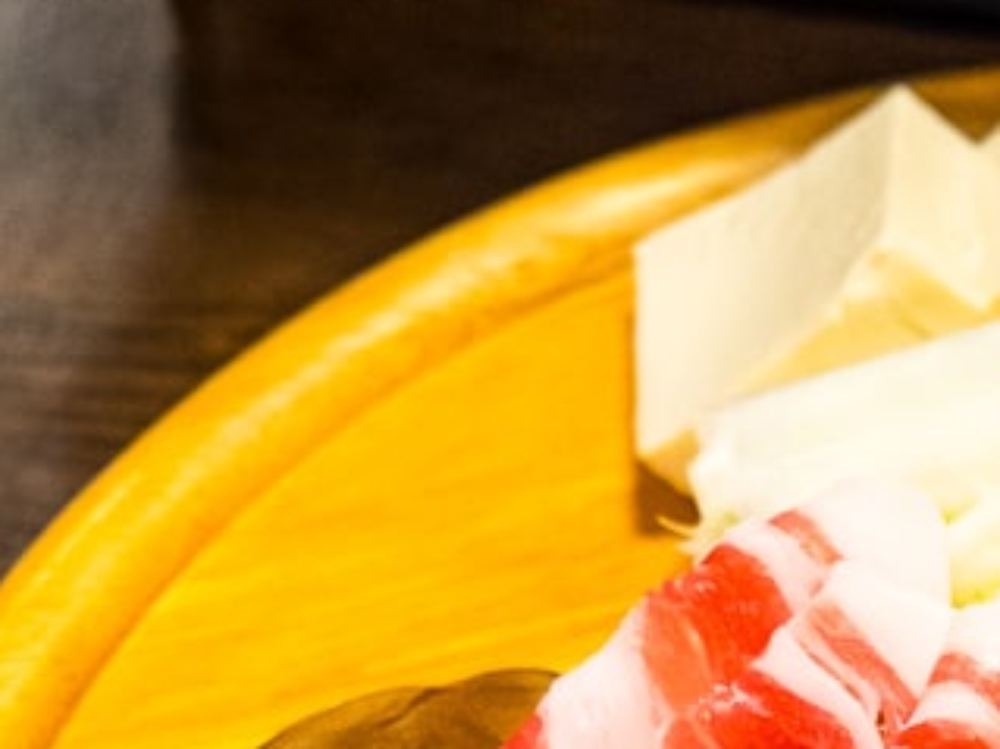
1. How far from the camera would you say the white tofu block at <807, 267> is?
67.2 cm
